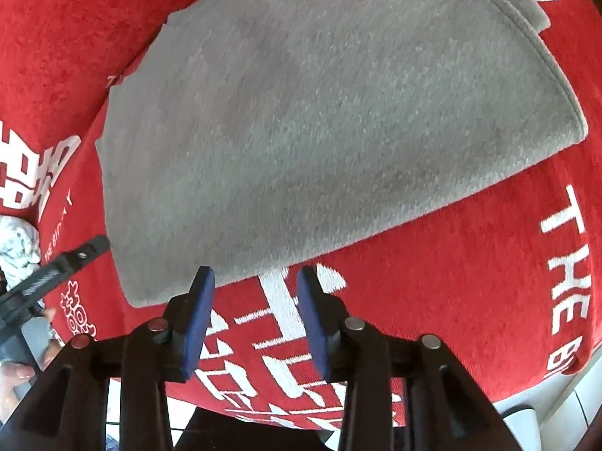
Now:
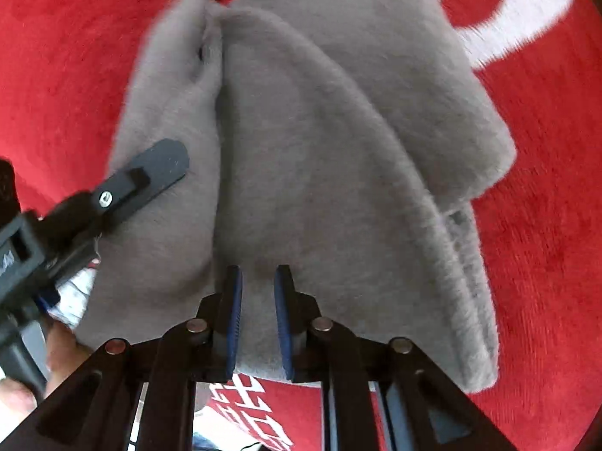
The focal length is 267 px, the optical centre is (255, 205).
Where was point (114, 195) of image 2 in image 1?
moved
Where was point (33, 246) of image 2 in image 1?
on the gripper
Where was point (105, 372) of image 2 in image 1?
on the gripper
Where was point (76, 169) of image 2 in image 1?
[63, 25]
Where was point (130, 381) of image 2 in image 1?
on the gripper
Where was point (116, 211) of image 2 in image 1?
moved
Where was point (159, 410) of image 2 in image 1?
on the gripper
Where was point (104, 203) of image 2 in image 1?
moved
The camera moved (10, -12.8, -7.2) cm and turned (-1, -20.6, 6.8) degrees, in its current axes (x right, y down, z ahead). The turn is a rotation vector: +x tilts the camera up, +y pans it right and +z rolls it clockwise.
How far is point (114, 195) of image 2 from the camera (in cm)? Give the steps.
In image 1: it moved, so can't triangulate
Estimated depth ≈ 9.8 cm
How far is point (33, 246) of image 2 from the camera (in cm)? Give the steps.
In image 1: it moves with the camera, so can't triangulate
Estimated depth ≈ 7.0 cm
